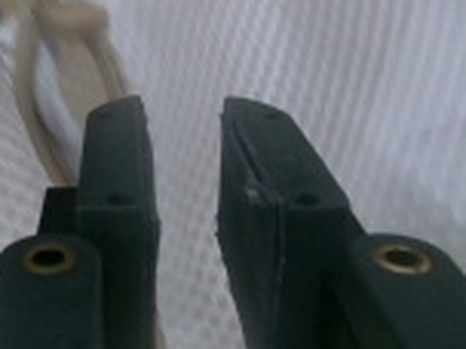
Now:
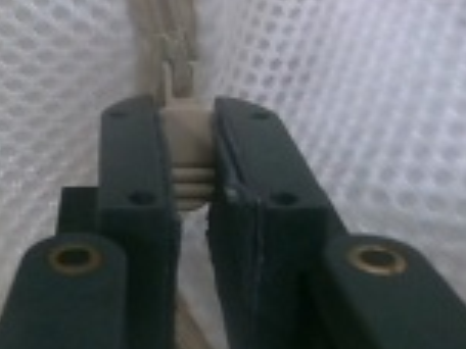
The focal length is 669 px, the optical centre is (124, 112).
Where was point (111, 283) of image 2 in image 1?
on the gripper
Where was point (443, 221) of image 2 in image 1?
out of view
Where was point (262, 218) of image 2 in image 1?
on the gripper
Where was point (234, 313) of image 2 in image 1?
on the gripper
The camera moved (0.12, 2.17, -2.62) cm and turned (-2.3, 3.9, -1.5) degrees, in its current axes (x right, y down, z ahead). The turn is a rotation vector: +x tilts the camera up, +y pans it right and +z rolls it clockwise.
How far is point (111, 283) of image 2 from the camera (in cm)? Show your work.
Same point in image 1: it moves with the camera, so can't triangulate
Depth ≈ 6.5 cm
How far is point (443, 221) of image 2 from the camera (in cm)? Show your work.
Same point in image 1: out of view, so can't triangulate
Depth ≈ 11.8 cm
